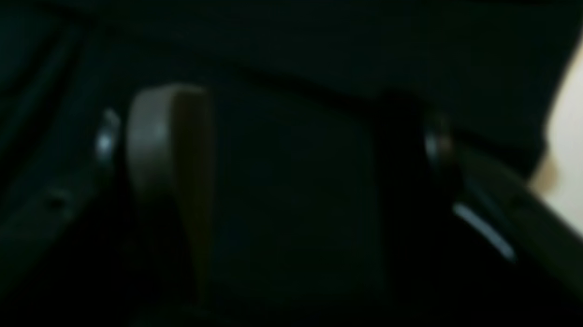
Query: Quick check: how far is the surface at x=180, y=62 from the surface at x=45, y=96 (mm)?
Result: It comes to 51mm.
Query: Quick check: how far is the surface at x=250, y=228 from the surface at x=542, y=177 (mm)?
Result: It comes to 116mm.
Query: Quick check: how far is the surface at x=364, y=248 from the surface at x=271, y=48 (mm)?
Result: It comes to 85mm.
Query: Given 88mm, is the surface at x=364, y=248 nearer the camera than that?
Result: nope
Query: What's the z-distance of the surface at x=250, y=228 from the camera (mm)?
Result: Around 187mm.
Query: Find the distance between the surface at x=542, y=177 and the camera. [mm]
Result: Estimated at 201mm.
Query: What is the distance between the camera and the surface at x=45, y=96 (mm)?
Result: About 191mm from the camera.
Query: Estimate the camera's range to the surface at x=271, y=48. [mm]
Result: The depth is 201mm.
